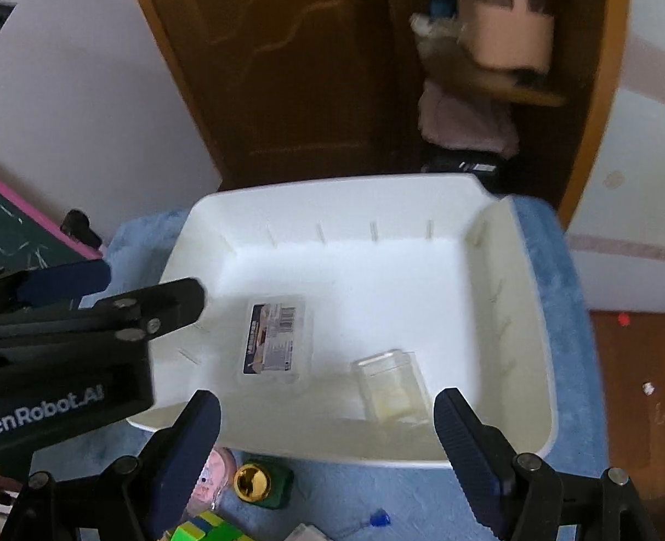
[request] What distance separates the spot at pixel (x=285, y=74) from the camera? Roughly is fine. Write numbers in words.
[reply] one hundred eight centimetres
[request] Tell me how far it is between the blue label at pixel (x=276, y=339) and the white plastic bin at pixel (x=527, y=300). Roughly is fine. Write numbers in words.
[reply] twenty centimetres
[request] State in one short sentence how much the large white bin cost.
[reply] I can't tell the bin's price from the photo.
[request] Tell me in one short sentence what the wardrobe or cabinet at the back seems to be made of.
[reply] It seems to be made of brown wood.
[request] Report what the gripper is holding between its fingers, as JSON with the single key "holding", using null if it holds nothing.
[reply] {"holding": null}
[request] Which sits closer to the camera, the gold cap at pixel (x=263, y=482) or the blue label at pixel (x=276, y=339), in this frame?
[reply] the gold cap
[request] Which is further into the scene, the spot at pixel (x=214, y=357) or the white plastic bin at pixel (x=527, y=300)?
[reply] the spot at pixel (x=214, y=357)
